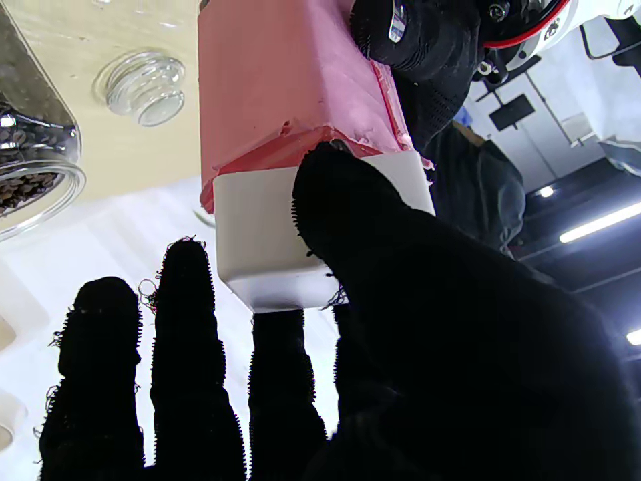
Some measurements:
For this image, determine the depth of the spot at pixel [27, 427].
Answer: About 381mm.
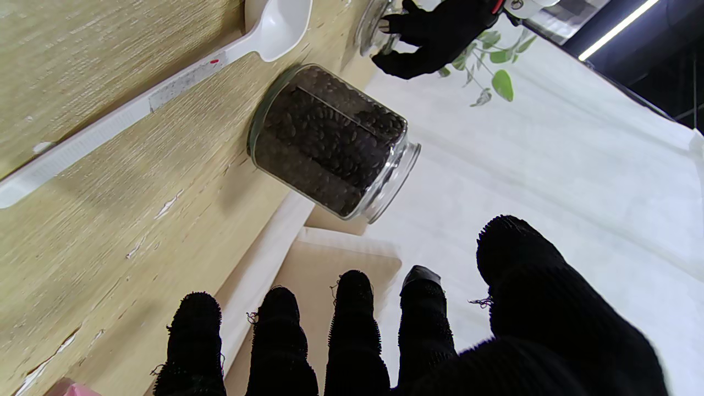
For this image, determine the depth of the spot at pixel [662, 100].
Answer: About 3110mm.
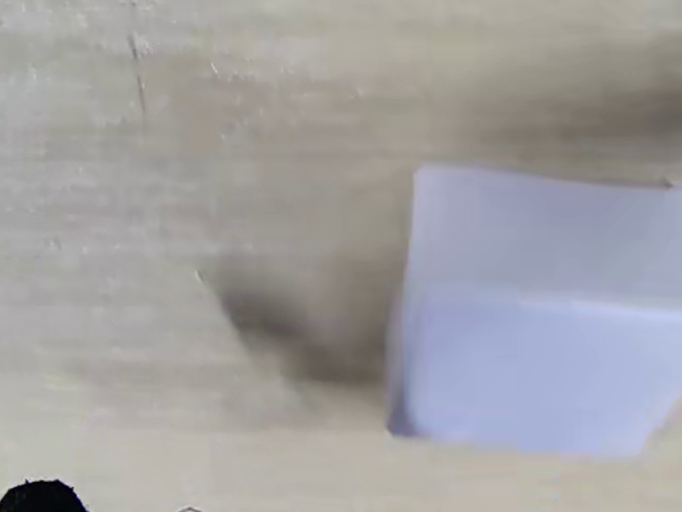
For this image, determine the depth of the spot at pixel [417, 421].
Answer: About 149mm.
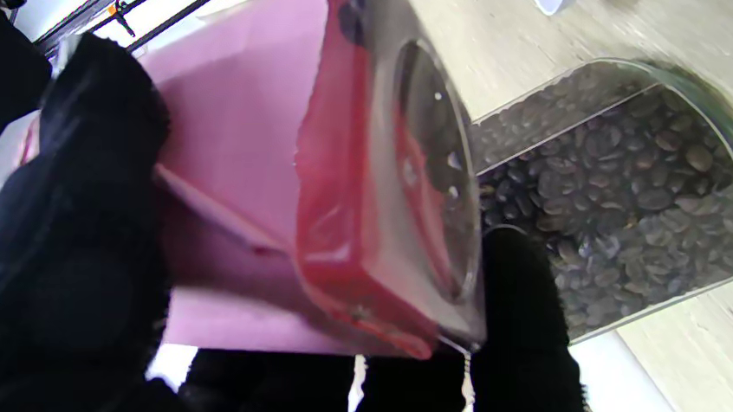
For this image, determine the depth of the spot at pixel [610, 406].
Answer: About 499mm.
